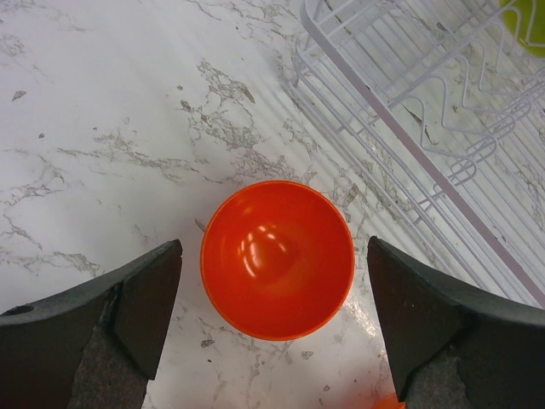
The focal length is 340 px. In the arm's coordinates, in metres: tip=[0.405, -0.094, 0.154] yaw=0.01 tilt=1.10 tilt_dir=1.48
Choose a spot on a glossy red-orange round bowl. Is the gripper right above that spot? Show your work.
Glossy red-orange round bowl: pixel (277, 249)
Spot straight below the gripper: (246, 260)
Gap right in the image ≈ 0.025 m
Gap up in the image ≈ 0.009 m
Image right, in the arm's axes = (cos(yaw), sin(yaw)) = (cos(0.01), sin(0.01)) = (1.000, 0.010)
Image up, in the arm's axes = (-sin(yaw), cos(yaw)) = (-0.010, 1.000)
Move = gap right × image right + gap up × image up = 0.025 × (1.000, 0.010) + 0.009 × (-0.010, 1.000) = (0.025, 0.009) m
Goal = tip + move = (0.405, -0.094) + (0.025, 0.009) = (0.430, -0.085) m
Length of the move = √(0.025² + 0.009²) = 0.027 m
Lined up (within 0.02 m)? 0.027 ≥ 0.02, so no
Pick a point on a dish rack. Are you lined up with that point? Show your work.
Dish rack: pixel (422, 89)
Spot straight below the gripper: (246, 260)
Gap right in the image ≈ 0.192 m
Gap up in the image ≈ 0.186 m
Image right, in the arm's axes = (cos(yaw), sin(yaw)) = (cos(0.01), sin(0.01)) = (1.000, 0.010)
Image up, in the arm's axes = (-sin(yaw), cos(yaw)) = (-0.010, 1.000)
Move = gap right × image right + gap up × image up = 0.192 × (1.000, 0.010) + 0.186 × (-0.010, 1.000) = (0.190, 0.188) m
Goal = tip + move = (0.405, -0.094) + (0.190, 0.188) = (0.595, 0.094) m
Length of the move = √(0.190² + 0.188²) = 0.267 m
Lined up (within 0.02 m)? 0.267 ≥ 0.02, so no
